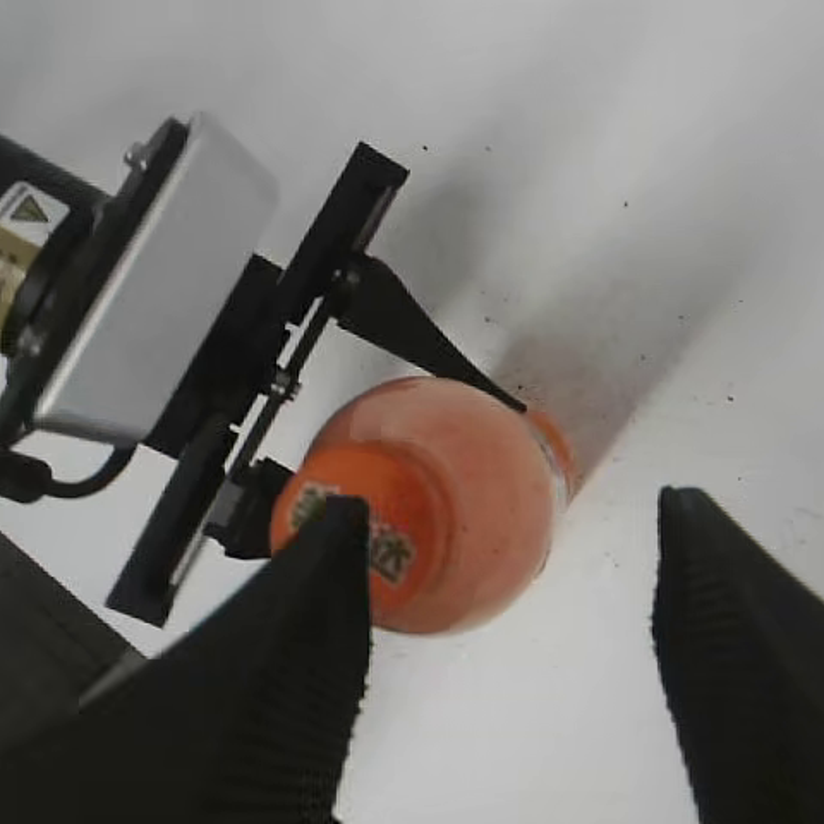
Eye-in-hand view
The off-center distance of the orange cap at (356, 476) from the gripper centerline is 2.6 centimetres left.
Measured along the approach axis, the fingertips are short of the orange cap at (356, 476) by 2.3 centimetres.
